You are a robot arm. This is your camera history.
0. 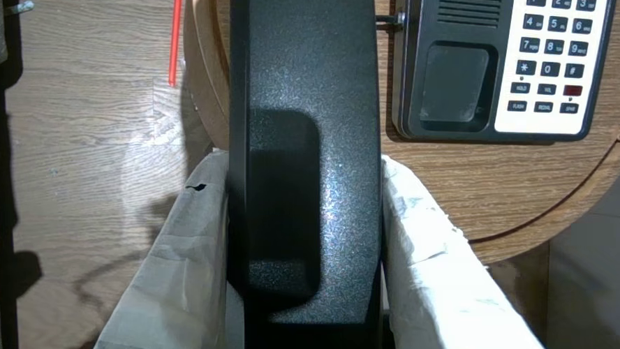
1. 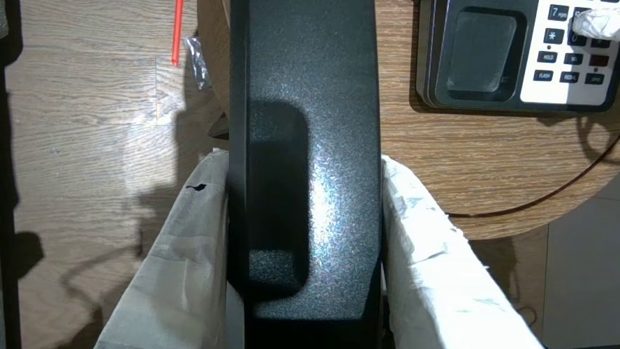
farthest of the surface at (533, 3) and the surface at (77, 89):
the surface at (77, 89)
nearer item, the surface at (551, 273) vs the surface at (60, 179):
the surface at (60, 179)
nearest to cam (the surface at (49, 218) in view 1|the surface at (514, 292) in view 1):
the surface at (49, 218) in view 1
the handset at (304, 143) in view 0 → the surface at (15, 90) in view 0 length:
862 millimeters
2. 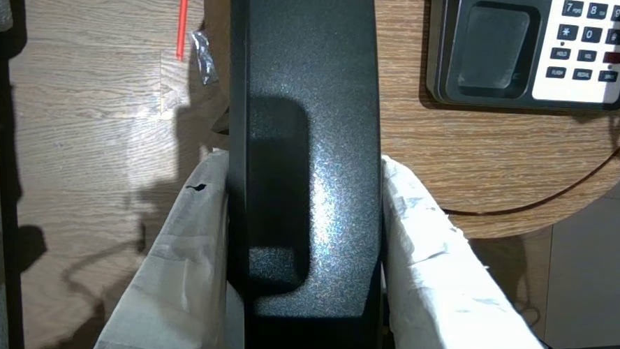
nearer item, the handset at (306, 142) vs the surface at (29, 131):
the handset at (306, 142)
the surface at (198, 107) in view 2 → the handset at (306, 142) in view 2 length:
794 millimeters
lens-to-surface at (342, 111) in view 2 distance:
101 millimeters
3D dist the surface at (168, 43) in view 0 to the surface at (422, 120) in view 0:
651 millimeters
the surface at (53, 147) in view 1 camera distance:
776 millimeters
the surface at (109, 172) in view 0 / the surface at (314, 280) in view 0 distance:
827 millimeters
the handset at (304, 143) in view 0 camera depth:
94 millimeters
